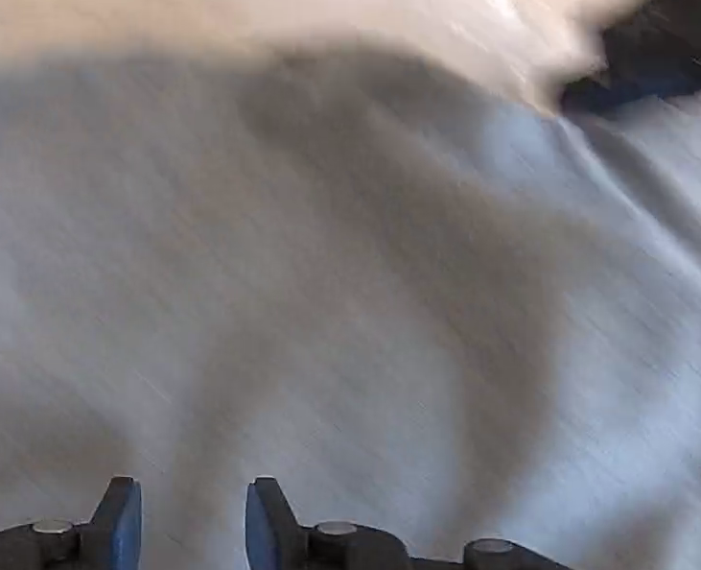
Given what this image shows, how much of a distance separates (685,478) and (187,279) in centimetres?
17.0

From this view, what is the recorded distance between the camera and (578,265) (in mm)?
238

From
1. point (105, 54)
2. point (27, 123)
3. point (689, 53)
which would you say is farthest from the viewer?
point (105, 54)

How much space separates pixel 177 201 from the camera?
218 millimetres

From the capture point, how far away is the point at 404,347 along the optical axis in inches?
8.35

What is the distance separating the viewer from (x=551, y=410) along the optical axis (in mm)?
211

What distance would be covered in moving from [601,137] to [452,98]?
0.062m

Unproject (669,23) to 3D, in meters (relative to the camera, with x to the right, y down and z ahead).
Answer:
(0.099, -0.078, 0.191)

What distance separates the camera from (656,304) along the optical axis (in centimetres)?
23.7

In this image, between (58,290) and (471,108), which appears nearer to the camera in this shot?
(58,290)

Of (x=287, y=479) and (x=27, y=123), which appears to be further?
(x=27, y=123)

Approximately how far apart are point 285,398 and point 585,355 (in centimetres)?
9.8

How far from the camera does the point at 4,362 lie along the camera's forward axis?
0.185 metres

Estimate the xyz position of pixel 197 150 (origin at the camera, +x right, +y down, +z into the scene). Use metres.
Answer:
(-0.049, -0.044, 0.228)

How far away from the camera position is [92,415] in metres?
0.184

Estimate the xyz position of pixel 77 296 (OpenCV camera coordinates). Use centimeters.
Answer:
(-7.9, 0.3, 19.8)

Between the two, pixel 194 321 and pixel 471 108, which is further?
pixel 471 108

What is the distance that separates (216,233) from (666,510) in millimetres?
166

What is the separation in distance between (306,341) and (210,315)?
0.094 ft

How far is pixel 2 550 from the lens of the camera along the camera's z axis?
0.084 metres

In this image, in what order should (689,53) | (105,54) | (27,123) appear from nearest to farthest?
(689,53) < (27,123) < (105,54)

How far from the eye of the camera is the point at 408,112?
25.5 centimetres

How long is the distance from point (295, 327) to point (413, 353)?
36 mm
